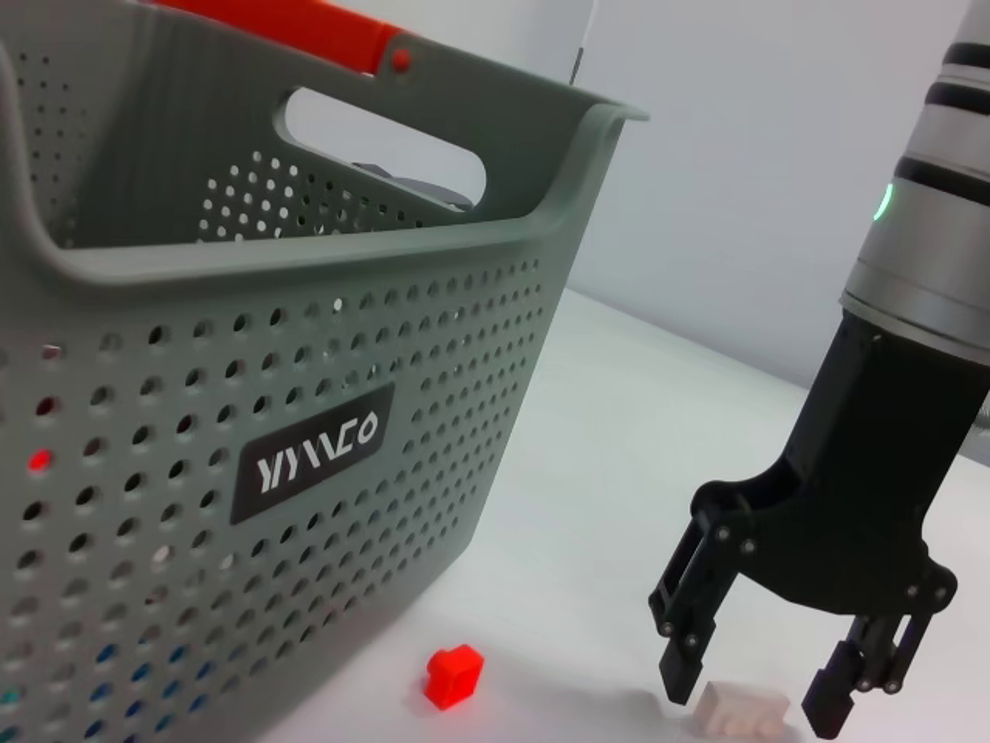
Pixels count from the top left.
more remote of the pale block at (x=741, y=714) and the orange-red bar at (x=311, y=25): orange-red bar
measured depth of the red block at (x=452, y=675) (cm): 31.1
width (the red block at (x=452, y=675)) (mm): 18
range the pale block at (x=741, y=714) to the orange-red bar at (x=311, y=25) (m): 0.335
